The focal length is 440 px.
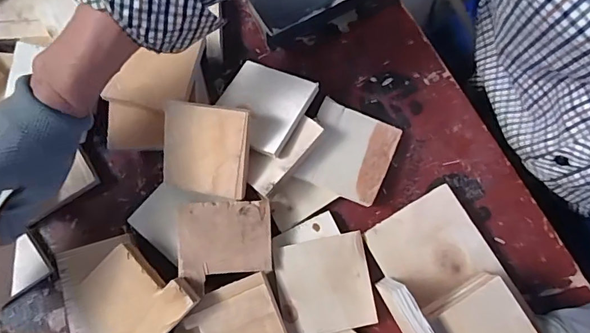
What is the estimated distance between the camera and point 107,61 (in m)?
0.363

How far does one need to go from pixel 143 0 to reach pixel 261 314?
0.290 meters

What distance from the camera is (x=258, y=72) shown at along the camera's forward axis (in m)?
0.481

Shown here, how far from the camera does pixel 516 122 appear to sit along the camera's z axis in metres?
0.440

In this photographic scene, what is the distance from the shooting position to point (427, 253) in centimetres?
45.2

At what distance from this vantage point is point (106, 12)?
13.23 inches

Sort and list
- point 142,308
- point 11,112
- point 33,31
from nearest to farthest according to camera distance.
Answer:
point 11,112 → point 142,308 → point 33,31

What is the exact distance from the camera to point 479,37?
0.495m

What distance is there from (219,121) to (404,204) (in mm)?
211

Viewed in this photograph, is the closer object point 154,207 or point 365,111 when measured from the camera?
point 154,207

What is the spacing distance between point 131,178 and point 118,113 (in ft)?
0.242

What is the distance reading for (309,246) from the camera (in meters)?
0.446

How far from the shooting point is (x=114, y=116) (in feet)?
1.494

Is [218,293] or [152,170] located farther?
[152,170]

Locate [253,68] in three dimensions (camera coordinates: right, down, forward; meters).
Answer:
(-0.045, -0.106, 0.485)

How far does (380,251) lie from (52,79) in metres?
0.333

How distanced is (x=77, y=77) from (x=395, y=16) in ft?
1.123

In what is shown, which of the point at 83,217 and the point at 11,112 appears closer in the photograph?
the point at 11,112

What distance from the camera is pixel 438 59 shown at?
19.66 inches

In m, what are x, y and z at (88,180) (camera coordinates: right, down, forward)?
(-0.217, 0.015, 0.469)

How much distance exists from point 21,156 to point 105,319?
17.2 cm

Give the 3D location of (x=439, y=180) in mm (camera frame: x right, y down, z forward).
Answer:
(154, 14, 474)

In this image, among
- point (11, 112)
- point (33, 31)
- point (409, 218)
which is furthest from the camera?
point (33, 31)
